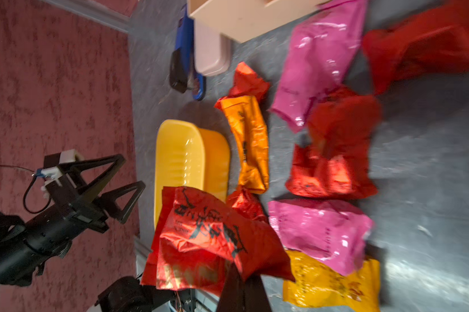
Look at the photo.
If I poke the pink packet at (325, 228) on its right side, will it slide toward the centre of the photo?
yes
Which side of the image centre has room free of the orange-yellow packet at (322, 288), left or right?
left
